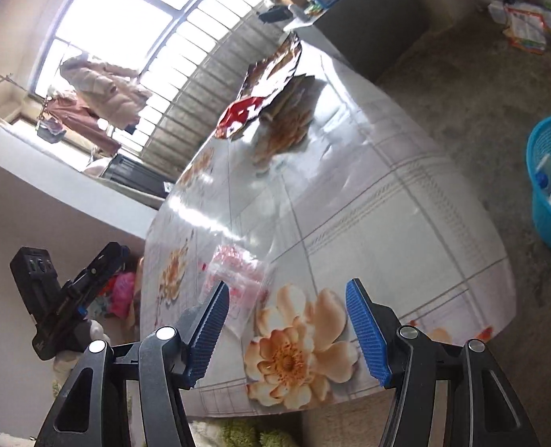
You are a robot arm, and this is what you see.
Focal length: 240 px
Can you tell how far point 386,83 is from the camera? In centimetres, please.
84.2 cm

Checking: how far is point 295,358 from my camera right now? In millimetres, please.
175 mm

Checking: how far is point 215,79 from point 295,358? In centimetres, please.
239.7 cm

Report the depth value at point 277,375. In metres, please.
0.180 m

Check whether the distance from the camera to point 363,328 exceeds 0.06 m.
Yes

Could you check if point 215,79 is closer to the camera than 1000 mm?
No

